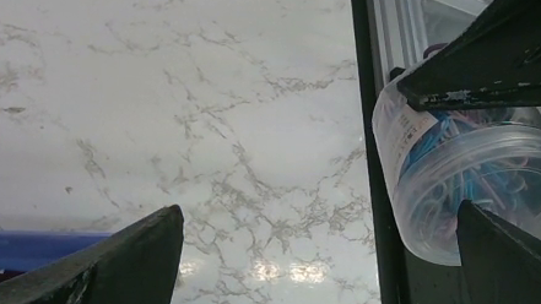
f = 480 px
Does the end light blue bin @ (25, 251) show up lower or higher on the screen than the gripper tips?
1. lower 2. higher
1.
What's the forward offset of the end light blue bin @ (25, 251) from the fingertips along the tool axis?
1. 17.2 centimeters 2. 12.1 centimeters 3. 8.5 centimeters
3.
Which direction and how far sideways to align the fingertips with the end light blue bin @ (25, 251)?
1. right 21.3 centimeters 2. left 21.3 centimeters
2.
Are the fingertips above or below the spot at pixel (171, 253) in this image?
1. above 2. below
1.
